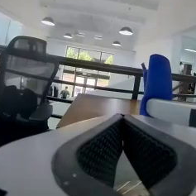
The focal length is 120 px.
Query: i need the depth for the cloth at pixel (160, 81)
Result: Maybe 15.8 cm.
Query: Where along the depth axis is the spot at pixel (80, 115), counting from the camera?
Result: Its depth is about 70.0 cm.
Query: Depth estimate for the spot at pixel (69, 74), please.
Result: Roughly 733.3 cm.
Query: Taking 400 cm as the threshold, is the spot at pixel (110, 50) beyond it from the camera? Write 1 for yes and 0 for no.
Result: 1
